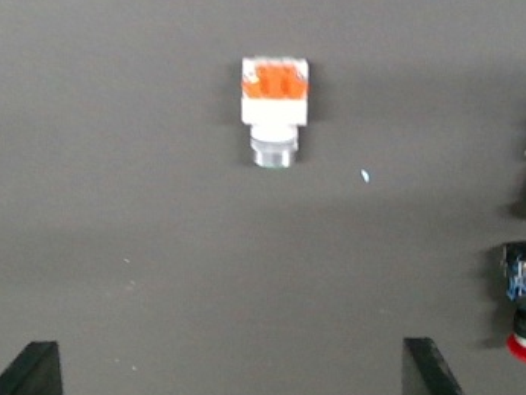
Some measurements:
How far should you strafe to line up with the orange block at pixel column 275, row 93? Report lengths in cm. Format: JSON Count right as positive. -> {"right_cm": 1.2}
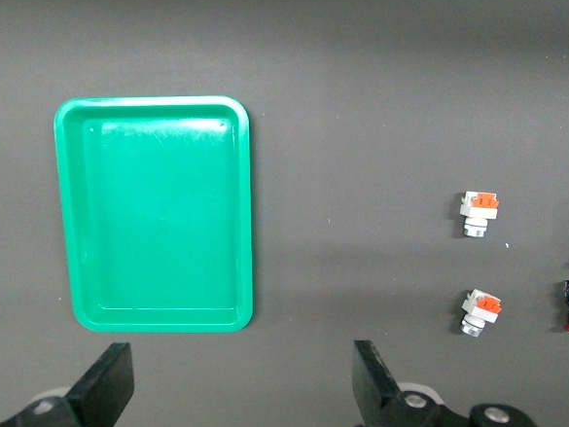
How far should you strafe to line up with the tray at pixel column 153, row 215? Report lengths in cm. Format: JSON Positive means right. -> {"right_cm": -15.7}
